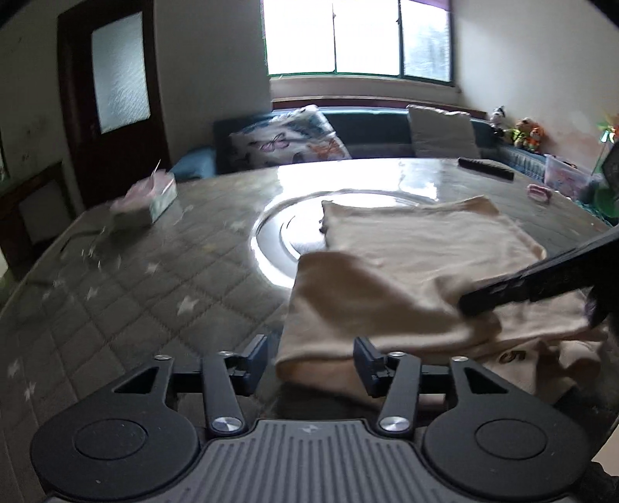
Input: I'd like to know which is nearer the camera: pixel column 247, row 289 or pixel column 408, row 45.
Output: Pixel column 247, row 289
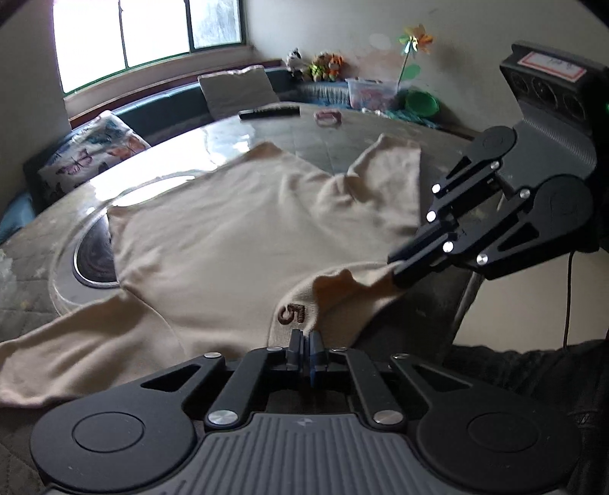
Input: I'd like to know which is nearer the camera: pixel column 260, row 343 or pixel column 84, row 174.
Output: Pixel column 260, row 343
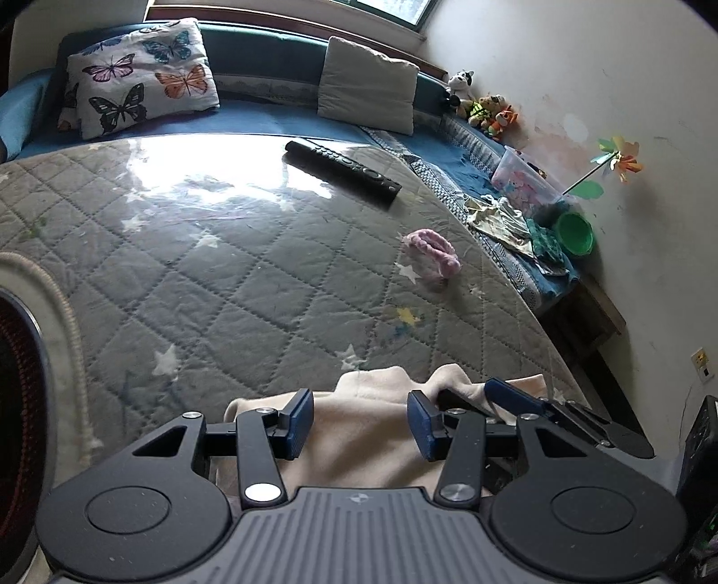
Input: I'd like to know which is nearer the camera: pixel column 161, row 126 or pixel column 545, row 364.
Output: Pixel column 545, row 364
